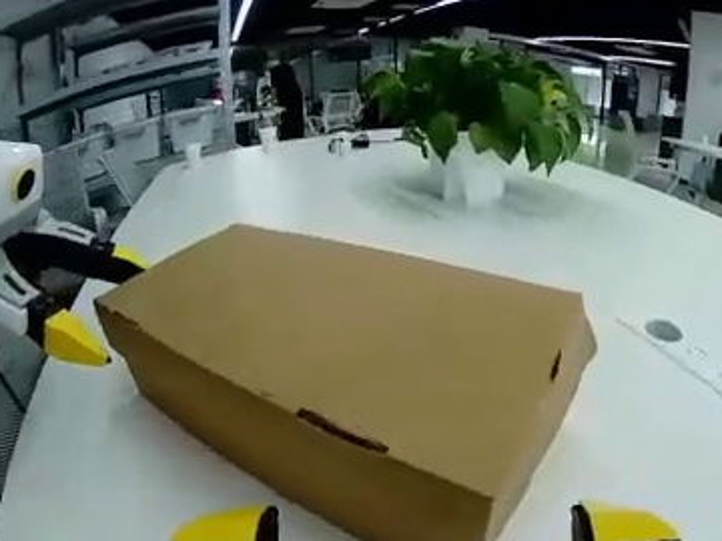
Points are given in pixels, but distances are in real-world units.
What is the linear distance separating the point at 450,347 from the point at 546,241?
41.9 centimetres

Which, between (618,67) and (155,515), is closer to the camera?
(155,515)

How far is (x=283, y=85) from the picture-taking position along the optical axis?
5.156 meters

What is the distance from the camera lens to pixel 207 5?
267.6 cm

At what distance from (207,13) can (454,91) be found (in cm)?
328.4

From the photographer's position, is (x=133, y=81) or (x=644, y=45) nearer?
(x=133, y=81)

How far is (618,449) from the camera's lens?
0.706 feet

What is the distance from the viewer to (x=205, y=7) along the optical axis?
2715 mm

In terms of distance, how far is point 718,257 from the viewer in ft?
1.569

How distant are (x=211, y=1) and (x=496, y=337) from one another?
3.427m

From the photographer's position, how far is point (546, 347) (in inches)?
6.99

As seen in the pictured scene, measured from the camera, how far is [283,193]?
858 millimetres

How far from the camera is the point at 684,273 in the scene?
433 millimetres

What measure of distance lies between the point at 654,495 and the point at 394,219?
53.1 cm

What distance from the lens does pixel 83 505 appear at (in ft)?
0.674

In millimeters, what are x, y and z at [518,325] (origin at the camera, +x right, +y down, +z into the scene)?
(76, 26, 195)

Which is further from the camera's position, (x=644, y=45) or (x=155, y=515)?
(x=644, y=45)

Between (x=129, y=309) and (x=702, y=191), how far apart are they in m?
4.879

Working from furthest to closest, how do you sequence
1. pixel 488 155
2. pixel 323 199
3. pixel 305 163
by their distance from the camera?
pixel 305 163, pixel 323 199, pixel 488 155

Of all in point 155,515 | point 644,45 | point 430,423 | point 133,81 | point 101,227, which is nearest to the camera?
point 430,423

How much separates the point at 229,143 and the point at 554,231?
6.368ft

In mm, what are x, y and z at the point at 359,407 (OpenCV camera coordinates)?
(-1, 52, 155)

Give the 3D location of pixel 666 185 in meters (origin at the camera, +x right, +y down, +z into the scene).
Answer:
(2.908, -0.945, 3.287)
